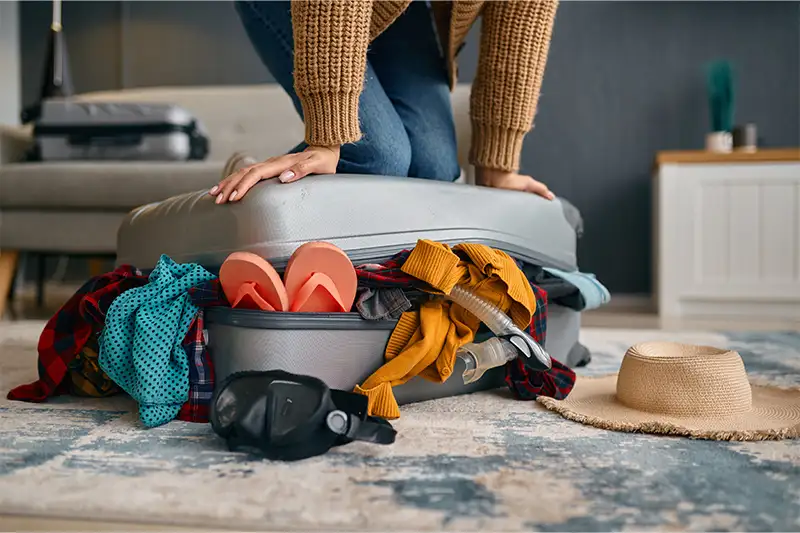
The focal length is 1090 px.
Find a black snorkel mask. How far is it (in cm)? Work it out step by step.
Pixel: (290, 416)
Edge pixels: (212, 406), (396, 432)
Apparent size = sqrt((396 - 212)^2 + (432 - 406)^2) = 186 px
Actual size ≈ 23.0 cm
Depth = focal length * actual size / apparent size = 1090 * 23.0 / 186 = 134.8 cm
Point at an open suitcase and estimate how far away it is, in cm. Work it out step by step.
Pixel: (365, 239)
Edge pixels: (121, 263), (573, 259)
Apparent size = sqrt((573 - 121)^2 + (263 - 259)^2) = 452 px
Actual size ≈ 66.5 cm
Depth = focal length * actual size / apparent size = 1090 * 66.5 / 452 = 160.4 cm
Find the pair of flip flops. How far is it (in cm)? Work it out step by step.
Pixel: (298, 283)
Edge pixels: (220, 282), (357, 280)
Apparent size = sqrt((357 - 220)^2 + (282 - 280)^2) = 137 px
Actual size ≈ 18.9 cm
Depth = focal length * actual size / apparent size = 1090 * 18.9 / 137 = 150.4 cm
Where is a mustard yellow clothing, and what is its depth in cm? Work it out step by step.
Pixel: (445, 318)
Edge pixels: (369, 412), (501, 252)
Apparent size = sqrt((501 - 369)^2 + (412 - 252)^2) = 207 px
Actual size ≈ 29.7 cm
Depth = focal length * actual size / apparent size = 1090 * 29.7 / 207 = 156.4 cm
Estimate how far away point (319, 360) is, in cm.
152.0
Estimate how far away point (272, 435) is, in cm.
133.5
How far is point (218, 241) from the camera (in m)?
1.594
